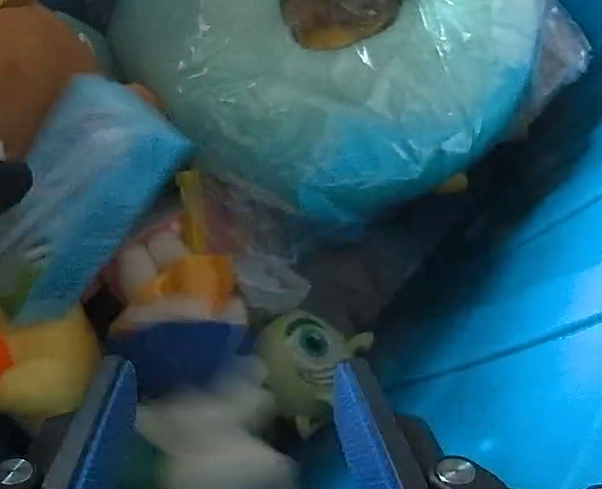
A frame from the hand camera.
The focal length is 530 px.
Query: From the small green one-eyed monster toy at x=311, y=350, how far is the blue bow at x=178, y=355?
Result: ~9.9 cm
Query: Estimate the distance that separates the light blue milk carton at x=88, y=196 and the blue bin at x=543, y=332.
Result: ~18.9 cm
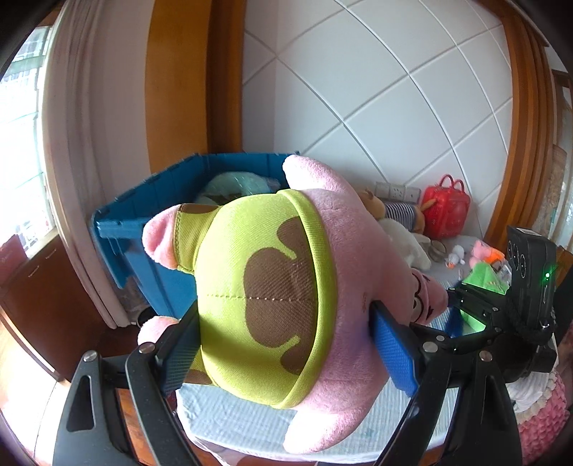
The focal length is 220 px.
Query: From point x=164, y=115, how far is the red toy case at x=446, y=206?
Result: ~124.3 cm
Query: Estimate the distance that separates point x=157, y=301 and point x=219, y=366.
Result: ~43.9 cm
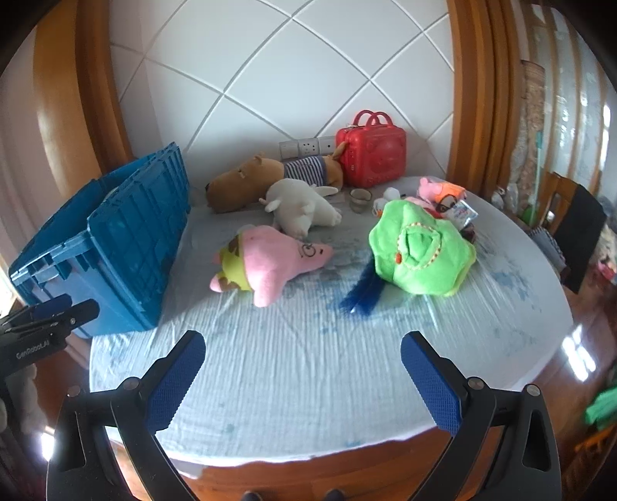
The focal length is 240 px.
Query: From the brown plush at x=261, y=177, how far is the white plush at x=301, y=203?
Result: ~20.9 cm
Query: Estimate the distance that separates the red toy case at x=369, y=153 and the small cup at x=361, y=197.
Result: ~17.7 cm
